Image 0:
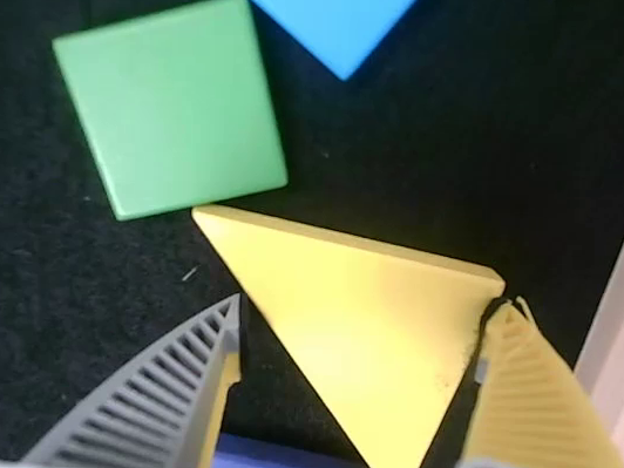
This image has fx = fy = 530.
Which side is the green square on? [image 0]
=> Left
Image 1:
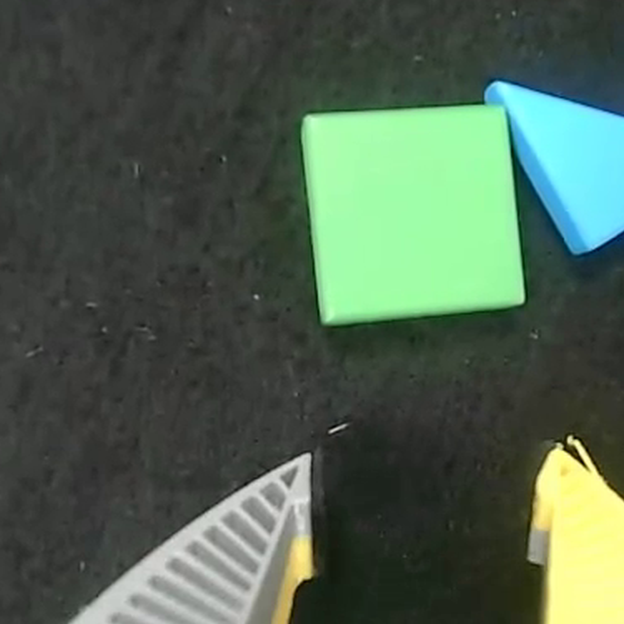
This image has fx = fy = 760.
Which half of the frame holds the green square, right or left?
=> Right
